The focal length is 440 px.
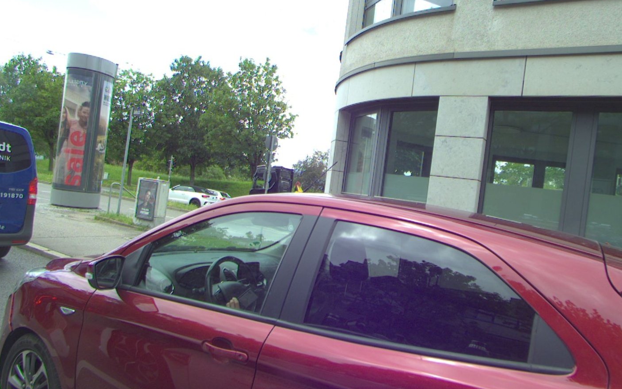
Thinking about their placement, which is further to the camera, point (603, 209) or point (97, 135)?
point (97, 135)

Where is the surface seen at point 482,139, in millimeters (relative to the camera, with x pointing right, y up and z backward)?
(2087, 644, -5237)

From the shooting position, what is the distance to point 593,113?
476cm

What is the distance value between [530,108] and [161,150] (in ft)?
134

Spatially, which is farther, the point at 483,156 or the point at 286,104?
the point at 286,104

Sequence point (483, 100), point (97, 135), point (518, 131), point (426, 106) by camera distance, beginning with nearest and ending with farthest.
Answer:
point (483, 100) → point (426, 106) → point (518, 131) → point (97, 135)

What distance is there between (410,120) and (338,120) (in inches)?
71.7

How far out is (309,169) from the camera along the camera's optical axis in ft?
131

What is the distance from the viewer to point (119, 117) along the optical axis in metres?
37.6

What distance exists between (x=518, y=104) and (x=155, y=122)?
42.1 m

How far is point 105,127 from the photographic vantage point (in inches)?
587

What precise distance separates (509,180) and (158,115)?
137 feet

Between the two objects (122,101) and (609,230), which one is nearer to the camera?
(609,230)

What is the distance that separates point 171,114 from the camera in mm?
39288

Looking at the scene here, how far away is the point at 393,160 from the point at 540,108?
2.05m

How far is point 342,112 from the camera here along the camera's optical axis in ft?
24.3

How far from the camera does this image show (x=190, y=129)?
40.6 metres

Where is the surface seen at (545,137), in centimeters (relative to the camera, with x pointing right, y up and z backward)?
(452, 106, -824)

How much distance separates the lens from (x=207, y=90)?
1644 inches

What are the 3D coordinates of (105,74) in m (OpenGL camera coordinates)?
(-6.73, 3.79, -14.56)

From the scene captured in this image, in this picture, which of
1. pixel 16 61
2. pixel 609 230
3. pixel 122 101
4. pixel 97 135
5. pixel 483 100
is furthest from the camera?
pixel 16 61

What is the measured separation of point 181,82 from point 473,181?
41.8 m

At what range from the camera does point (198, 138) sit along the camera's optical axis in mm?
40888
